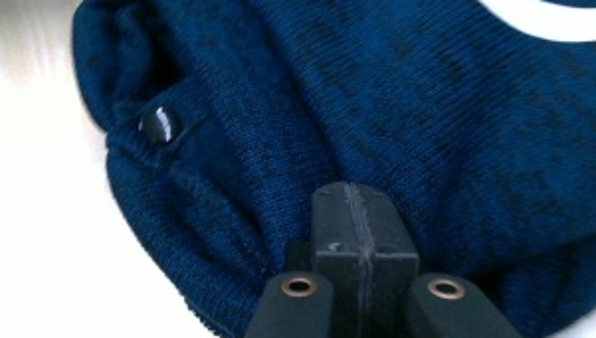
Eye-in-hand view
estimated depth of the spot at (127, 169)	12 cm
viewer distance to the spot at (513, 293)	9 cm
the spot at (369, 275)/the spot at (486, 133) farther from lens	the spot at (486, 133)
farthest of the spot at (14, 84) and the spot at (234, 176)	the spot at (14, 84)
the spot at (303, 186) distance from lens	10 cm
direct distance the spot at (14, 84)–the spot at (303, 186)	18 cm
